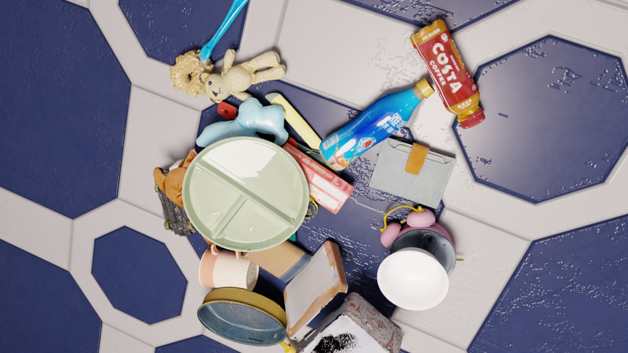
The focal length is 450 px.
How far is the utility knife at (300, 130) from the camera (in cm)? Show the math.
Edge pixels: (276, 92), (337, 174)
True size across the line of sight ~ 19.0 cm
Apparent size = sqrt((337 - 276)**2 + (174 - 92)**2) = 102 px
Depth = focal length * true size / apparent size = 450 * 19.0 / 102 = 83.8 cm
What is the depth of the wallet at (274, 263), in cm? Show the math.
Edge pixels: (244, 253), (288, 281)
True size across the line of sight ~ 10.7 cm
Apparent size = sqrt((288 - 244)**2 + (281 - 253)**2) = 52 px
Depth = focal length * true size / apparent size = 450 * 10.7 / 52 = 92.6 cm
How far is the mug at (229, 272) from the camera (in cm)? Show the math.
Edge pixels: (199, 266), (258, 274)
True size across the line of sight ~ 12.7 cm
Apparent size = sqrt((258 - 199)**2 + (274 - 266)**2) = 60 px
Depth = focal length * true size / apparent size = 450 * 12.7 / 60 = 95.2 cm
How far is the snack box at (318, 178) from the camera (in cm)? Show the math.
Edge pixels: (282, 147), (351, 193)
True size across the line of sight ~ 15.7 cm
Apparent size = sqrt((351 - 282)**2 + (193 - 147)**2) = 83 px
Depth = focal length * true size / apparent size = 450 * 15.7 / 83 = 85.1 cm
